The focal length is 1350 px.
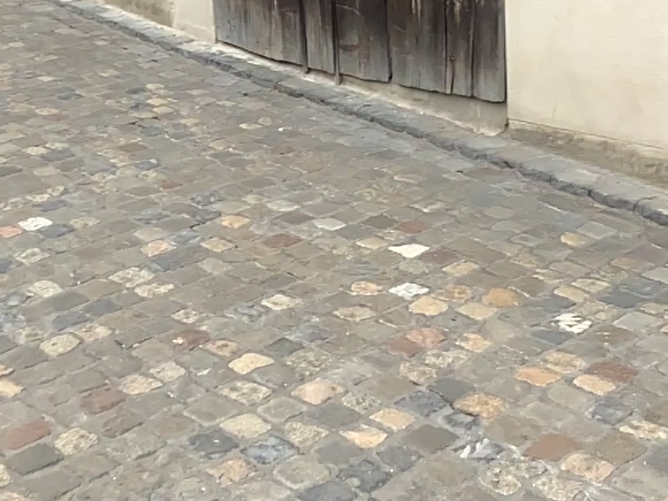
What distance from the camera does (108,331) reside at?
3317 mm

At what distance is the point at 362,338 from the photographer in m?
3.26

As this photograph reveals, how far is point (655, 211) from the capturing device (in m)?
4.02

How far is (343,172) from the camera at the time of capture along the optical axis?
14.4ft

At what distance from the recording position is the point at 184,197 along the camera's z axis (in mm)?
4177

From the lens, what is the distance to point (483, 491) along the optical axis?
8.67ft

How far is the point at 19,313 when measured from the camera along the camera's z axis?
3.42 m

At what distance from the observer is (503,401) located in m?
2.96
